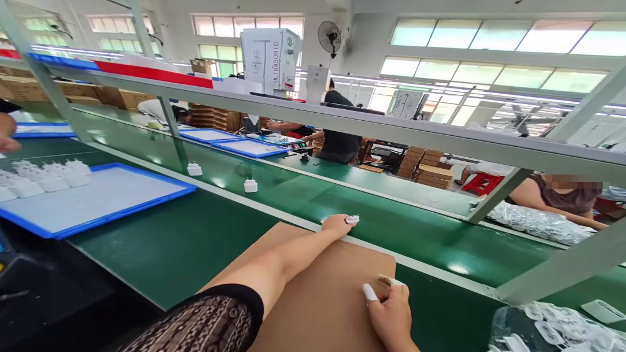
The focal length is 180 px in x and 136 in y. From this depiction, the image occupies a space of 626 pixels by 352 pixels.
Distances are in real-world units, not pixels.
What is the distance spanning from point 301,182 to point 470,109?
5128 mm

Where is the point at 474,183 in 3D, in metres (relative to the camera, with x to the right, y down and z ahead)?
(2.873, 0.162, 2.914)

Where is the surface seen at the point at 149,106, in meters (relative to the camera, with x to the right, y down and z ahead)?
(-1.835, -1.030, 2.412)

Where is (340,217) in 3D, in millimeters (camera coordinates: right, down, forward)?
(86, 174, 546)

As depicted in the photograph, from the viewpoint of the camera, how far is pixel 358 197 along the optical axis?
0.831 meters

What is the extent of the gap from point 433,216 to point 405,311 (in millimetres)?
574

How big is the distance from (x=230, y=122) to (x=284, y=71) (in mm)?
4016

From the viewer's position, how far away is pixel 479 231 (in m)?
0.684

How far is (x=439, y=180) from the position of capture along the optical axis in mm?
2651

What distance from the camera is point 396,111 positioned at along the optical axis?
110.65 inches

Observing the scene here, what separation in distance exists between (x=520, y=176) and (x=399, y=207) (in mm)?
455

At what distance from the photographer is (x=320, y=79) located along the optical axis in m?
0.601

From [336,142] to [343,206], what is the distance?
0.785 metres

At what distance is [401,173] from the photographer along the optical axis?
122.85 inches

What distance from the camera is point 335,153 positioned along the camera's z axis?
4.510 feet

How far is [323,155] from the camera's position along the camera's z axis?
1.415 meters

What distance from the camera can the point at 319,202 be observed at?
76.2 cm
